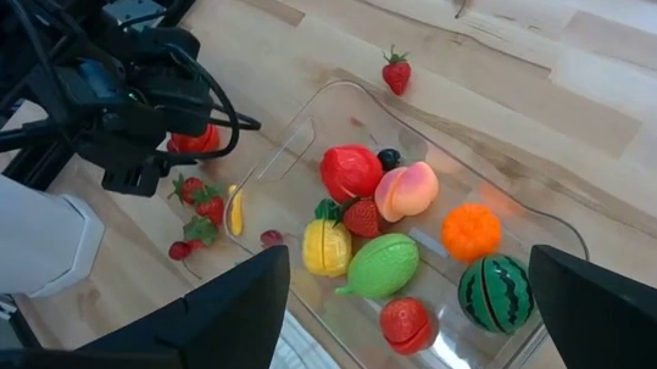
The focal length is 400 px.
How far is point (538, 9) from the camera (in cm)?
42.4
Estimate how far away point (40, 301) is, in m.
0.514
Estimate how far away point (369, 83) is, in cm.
46.1
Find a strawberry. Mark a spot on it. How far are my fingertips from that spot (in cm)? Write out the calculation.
Where the fingertips would meet: at (422, 263), depth ≈ 10.9 cm
Strawberry: at (397, 72), depth ≈ 42.5 cm
Forward = object depth - fingertip depth = 42.5 - 10.9 = 31.6 cm
Right of the fingertips ≈ 0.4 cm
Down from the fingertips ≈ -15.1 cm
Total distance = √(forward² + right² + down²) = √(31.6² + 0.4² + (-15.1)²) = 35.0 cm
